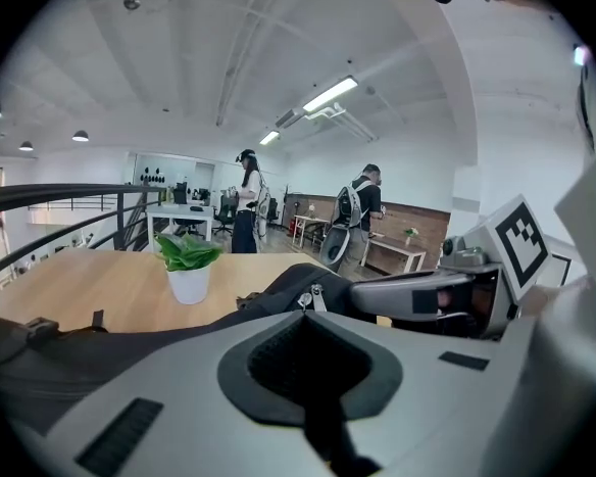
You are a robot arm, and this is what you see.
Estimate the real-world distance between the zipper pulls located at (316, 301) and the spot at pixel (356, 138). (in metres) I get 4.12 m.
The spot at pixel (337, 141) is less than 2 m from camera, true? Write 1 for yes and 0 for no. 0
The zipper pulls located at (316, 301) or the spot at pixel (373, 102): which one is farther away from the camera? the spot at pixel (373, 102)
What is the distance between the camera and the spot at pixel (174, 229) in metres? Depth: 2.73 m.
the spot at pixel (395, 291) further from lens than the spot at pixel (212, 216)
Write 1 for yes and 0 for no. 0
